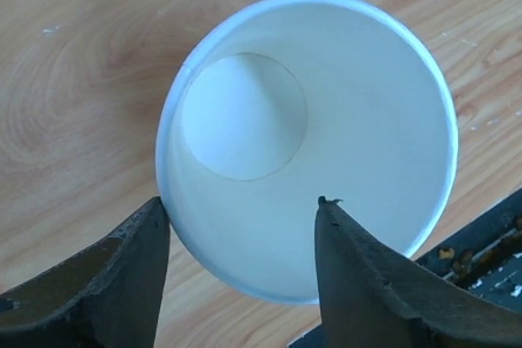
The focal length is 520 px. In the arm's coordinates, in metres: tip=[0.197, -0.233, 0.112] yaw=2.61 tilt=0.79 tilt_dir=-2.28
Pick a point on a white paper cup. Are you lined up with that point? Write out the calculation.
White paper cup: pixel (309, 115)
Spot straight below the gripper: (210, 169)
Gap right in the picture ≈ 0.043 m
Gap up in the picture ≈ 0.023 m
Picture right, in the arm's axes = (cos(yaw), sin(yaw)) = (cos(2.61), sin(2.61)) = (-0.862, 0.507)
Picture up, in the arm's axes = (-sin(yaw), cos(yaw)) = (-0.507, -0.862)
Move = gap right · picture right + gap up · picture up = 0.043 · (-0.862, 0.507) + 0.023 · (-0.507, -0.862) = (-0.049, 0.002) m
Goal = tip + move = (0.197, -0.233) + (-0.049, 0.002) = (0.148, -0.231) m
Distance to move = √((-0.049)² + 0.002²) = 0.049 m
Lined up (within 0.02 m)? 0.049 ≥ 0.02, so no
